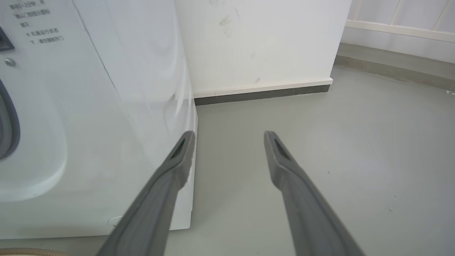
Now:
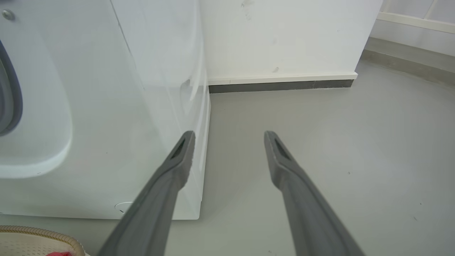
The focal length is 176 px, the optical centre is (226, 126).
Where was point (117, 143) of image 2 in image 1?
[108, 161]
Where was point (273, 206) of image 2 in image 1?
[260, 209]
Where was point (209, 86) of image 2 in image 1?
[195, 99]
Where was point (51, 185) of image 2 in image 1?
[46, 205]
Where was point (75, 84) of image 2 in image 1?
[69, 114]
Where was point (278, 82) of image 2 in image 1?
[260, 91]
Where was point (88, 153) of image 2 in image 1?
[81, 172]
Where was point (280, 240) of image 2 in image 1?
[268, 241]
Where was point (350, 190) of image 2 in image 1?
[330, 188]
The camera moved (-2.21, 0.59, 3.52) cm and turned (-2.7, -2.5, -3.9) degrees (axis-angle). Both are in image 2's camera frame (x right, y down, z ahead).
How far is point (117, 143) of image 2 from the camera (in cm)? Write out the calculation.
Same point in image 1: (108, 161)
Lens distortion: small
Corrected for the turn = (108, 161) rotated by (2.7, 2.5, 3.9) degrees = (118, 144)
Disparity in x = 118 − 117 = 1 px, too small to triangulate
Depth ≈ 21.9 cm
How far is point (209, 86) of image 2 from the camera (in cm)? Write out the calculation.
Same point in image 1: (195, 99)
Lens distortion: small
Corrected for the turn = (195, 99) rotated by (2.7, 2.5, 3.9) degrees = (205, 89)
Disparity in x = 205 − 209 = -4 px, too small to triangulate
Depth ≈ 83.9 cm
